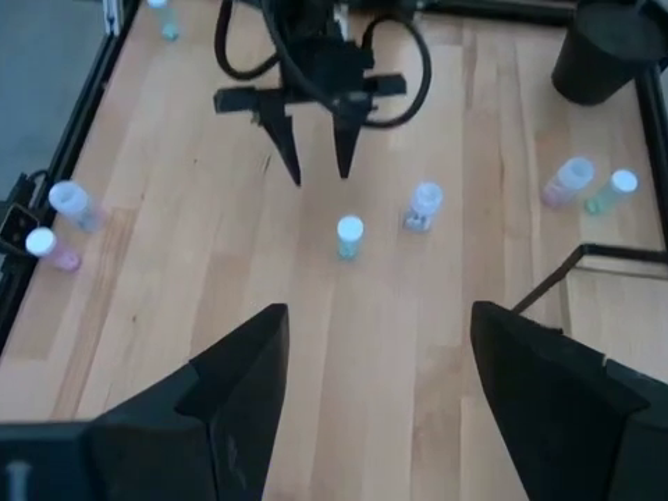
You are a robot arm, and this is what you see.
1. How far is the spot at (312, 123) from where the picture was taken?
58.0 cm
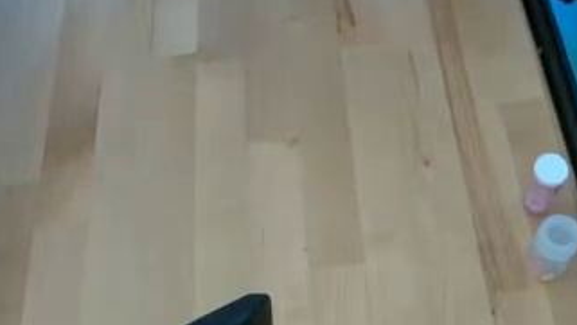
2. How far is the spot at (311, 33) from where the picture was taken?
60.8 cm
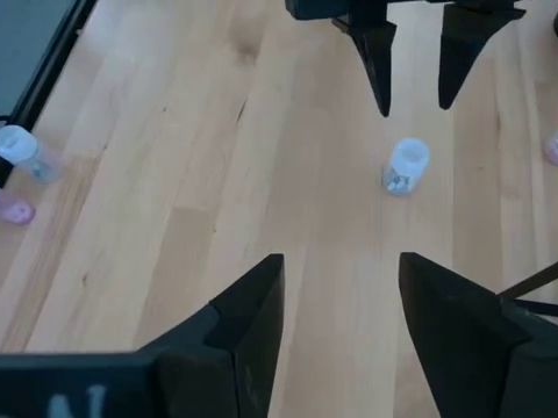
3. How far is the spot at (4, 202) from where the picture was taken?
36.9 cm
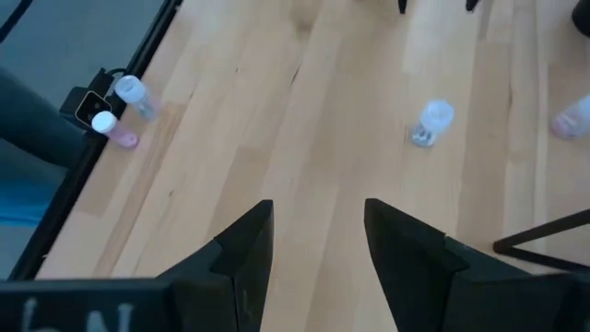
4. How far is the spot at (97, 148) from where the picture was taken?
41.5 cm
